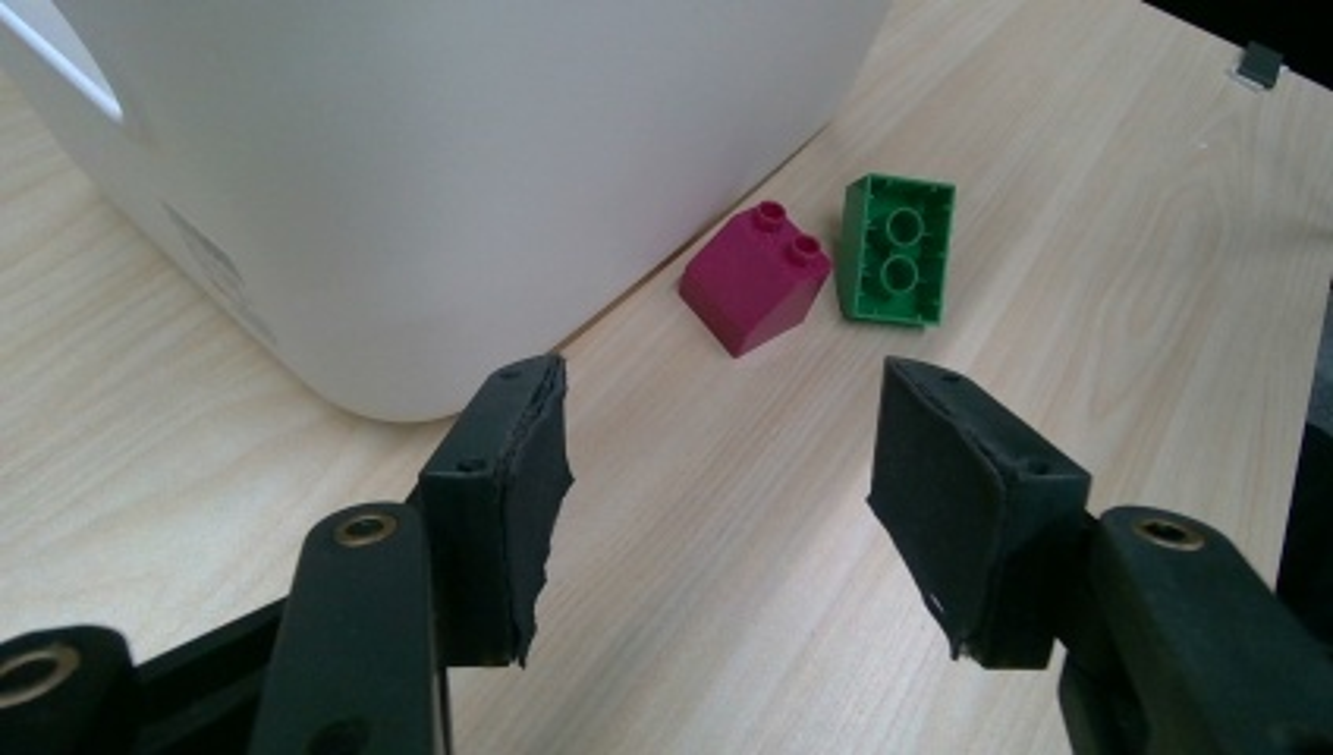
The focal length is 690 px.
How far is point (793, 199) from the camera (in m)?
0.267
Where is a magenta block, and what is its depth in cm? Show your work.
Pixel: (756, 275)
Edge pixels: (711, 325), (802, 233)
Span in pixels = sqrt((802 - 711)^2 + (325 - 233)^2) = 129 px
Real span: about 4.0 cm
Depth = focal length * real span / span in pixels = 690 * 4.0 / 129 = 21.4 cm
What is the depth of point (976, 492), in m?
0.078
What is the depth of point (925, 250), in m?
0.236
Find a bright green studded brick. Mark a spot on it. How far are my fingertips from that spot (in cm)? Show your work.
Where the fingertips would meet: at (724, 423), depth: about 11.4 cm
Bright green studded brick: at (900, 209), depth: about 22.9 cm
Forward = object depth - fingertip depth = 22.9 - 11.4 = 11.5 cm
Right of the fingertips: about 6.9 cm
Down from the fingertips: about -6.4 cm
Distance = sqrt(forward^2 + right^2 + down^2) = sqrt(11.5^2 + 6.9^2 + (-6.4)^2) = 14.9 cm
